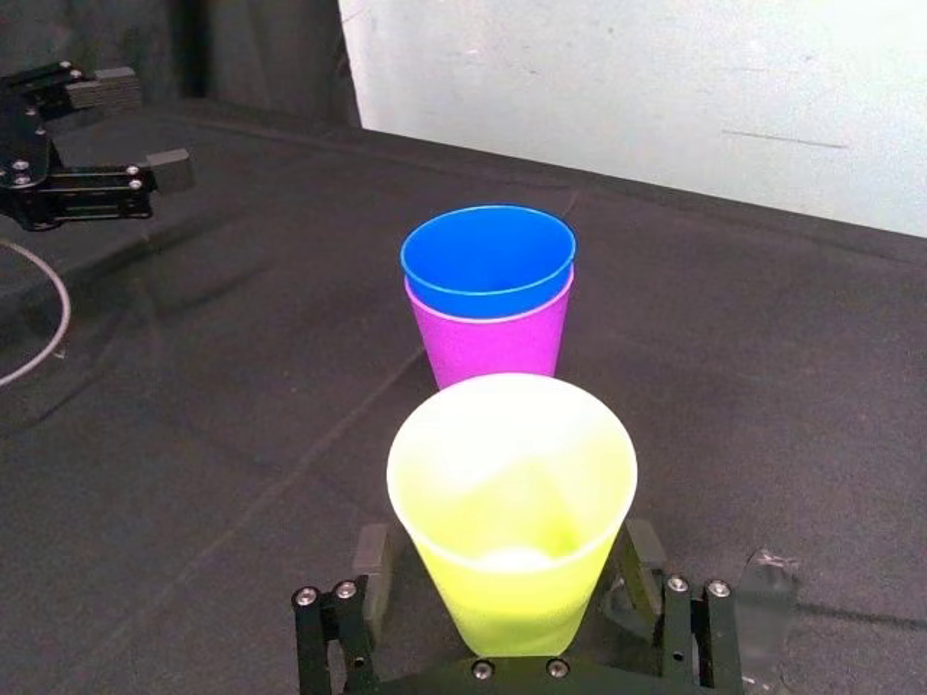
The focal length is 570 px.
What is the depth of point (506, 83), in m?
0.768
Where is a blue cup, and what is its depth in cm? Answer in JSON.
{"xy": [487, 261], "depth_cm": 24.3}
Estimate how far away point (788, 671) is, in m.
0.179
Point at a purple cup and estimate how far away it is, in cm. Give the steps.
Position in the image: (465, 348)
Opposite edges: (420, 334), (562, 324)
Size in the image = sqrt((562 - 420)^2 + (334 - 324)^2) = 142 px
True size ≈ 5.4 cm
Distance from the camera = focal length * true size / size in the image = 570 * 5.4 / 142 = 21.7 cm
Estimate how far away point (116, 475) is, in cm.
25.9
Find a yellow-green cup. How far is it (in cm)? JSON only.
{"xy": [513, 466], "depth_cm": 18.1}
